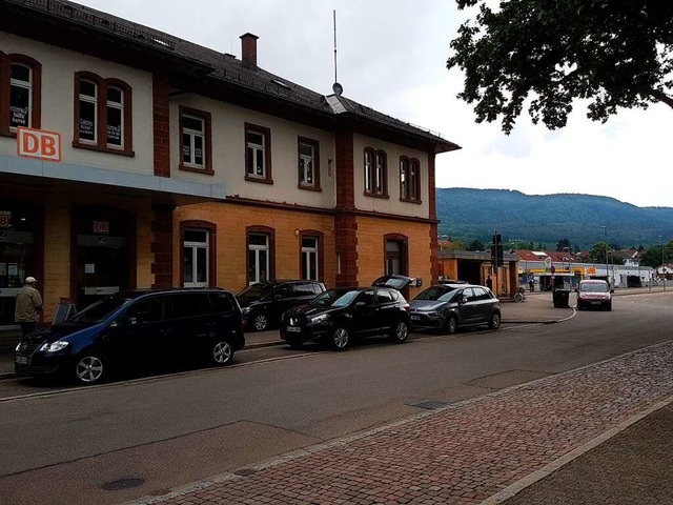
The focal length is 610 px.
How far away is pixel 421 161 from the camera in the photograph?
31.2 metres

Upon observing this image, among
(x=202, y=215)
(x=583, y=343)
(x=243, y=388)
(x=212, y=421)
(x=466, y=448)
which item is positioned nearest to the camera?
(x=466, y=448)

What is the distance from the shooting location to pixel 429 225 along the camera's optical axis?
31.6 meters

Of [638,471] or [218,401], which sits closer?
[638,471]

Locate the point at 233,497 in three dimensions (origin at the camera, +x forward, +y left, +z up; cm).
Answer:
(489, 82, -195)

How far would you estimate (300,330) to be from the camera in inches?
590

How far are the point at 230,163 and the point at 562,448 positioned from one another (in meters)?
17.7

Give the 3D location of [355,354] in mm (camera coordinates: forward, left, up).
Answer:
(14586, -463, -2417)

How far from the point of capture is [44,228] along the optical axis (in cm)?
1627

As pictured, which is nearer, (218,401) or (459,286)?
(218,401)

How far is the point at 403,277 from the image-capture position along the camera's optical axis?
1045 inches

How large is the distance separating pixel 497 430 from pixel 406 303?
1064cm

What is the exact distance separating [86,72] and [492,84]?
11208 millimetres

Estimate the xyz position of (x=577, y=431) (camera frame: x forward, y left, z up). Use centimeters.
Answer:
(679, -268, -199)

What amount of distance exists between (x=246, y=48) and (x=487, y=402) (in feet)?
79.8

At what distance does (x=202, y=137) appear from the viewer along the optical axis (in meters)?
21.2

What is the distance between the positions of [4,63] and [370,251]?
1624cm

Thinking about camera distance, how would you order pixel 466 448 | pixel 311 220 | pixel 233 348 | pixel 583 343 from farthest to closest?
pixel 311 220 → pixel 583 343 → pixel 233 348 → pixel 466 448

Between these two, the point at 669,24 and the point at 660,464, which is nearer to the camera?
the point at 660,464

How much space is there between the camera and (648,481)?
496cm

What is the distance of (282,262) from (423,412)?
1604cm

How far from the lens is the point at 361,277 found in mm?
26750

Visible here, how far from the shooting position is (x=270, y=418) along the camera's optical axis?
7.91 metres
